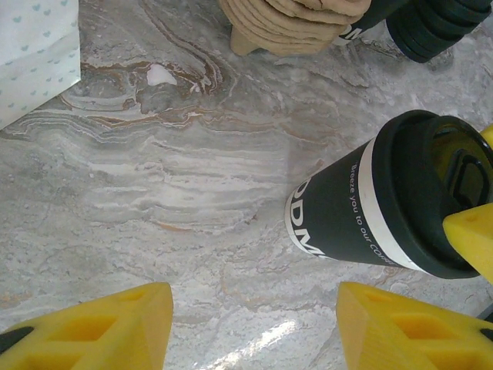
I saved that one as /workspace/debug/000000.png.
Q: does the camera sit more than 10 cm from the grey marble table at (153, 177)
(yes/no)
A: Yes.
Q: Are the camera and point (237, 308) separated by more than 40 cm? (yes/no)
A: No.
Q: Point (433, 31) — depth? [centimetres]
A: 34.5 cm.
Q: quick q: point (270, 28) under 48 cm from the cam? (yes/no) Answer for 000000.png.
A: Yes.
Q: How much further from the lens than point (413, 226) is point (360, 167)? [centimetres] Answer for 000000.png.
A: 2.3 cm.
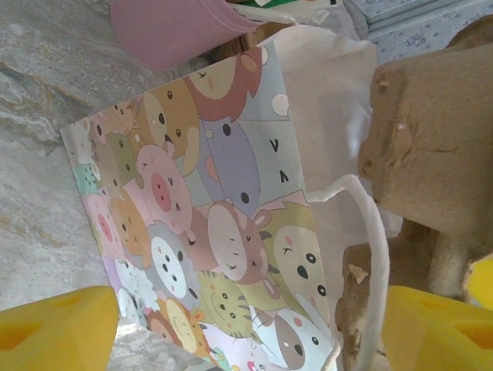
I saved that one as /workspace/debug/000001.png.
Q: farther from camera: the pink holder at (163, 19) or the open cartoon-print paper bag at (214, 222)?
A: The pink holder.
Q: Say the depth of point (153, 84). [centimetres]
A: 39.6 cm.
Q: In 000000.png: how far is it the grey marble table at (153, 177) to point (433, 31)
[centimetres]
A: 35.5 cm.
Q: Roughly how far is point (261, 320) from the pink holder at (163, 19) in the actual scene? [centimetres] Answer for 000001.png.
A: 27.9 cm.
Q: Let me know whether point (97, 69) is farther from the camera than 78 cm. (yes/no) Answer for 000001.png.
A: No.
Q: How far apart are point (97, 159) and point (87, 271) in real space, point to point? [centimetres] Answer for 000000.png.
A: 6.9 cm.
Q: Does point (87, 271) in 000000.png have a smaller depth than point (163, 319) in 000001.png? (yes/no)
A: Yes.
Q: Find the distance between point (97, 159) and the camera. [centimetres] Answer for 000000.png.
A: 19.2 cm.
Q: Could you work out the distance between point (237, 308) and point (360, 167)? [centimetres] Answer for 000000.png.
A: 12.6 cm.
